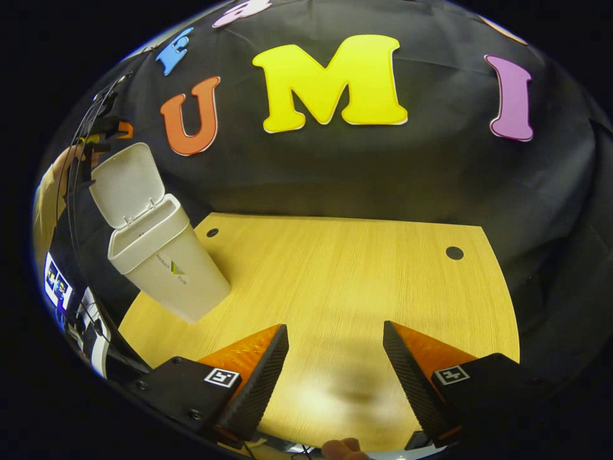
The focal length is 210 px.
Prompt: Distance from camera to the point at x=442, y=329: does it exceed 200 millimeters? (Y/N)
Response: Y

Prompt: Pick the farther one: the point at x=173, y=310 or the point at x=447, y=359.
Response: point at x=173, y=310

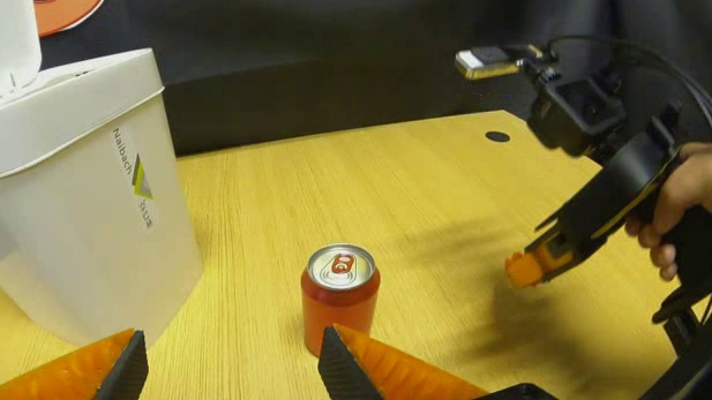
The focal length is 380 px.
Prompt: Distance from camera to the point at x=120, y=22: does it exceed 180 millimeters? (Y/N)
Response: Y

Prompt: Pick the farther one: the point at x=499, y=284 or the point at x=19, y=288.
Response: point at x=499, y=284

